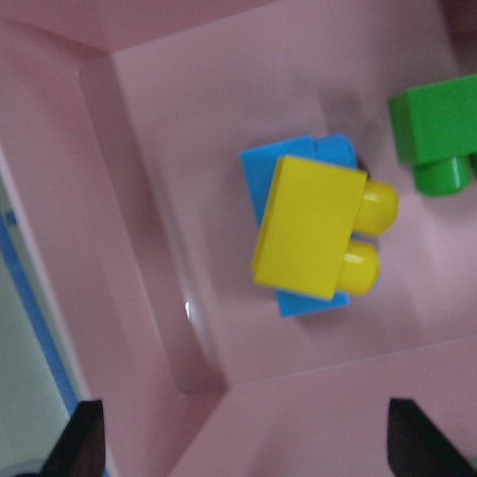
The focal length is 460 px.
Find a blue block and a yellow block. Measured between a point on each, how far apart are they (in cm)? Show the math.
Blue block: pixel (335, 150), depth ≈ 25.7 cm
Yellow block: pixel (320, 201), depth ≈ 22.8 cm
Gap across the image ≈ 3.4 cm
Depth gap = 25.7 - 22.8 = 2.9 cm
Distance = √(gap across the image² + depth gap²) = √(3.4² + 2.9²) = 4.5 cm
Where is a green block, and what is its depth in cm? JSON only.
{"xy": [451, 125], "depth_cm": 23.7}
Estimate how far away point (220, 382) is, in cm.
31.9
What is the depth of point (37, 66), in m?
0.24
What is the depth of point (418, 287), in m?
0.30
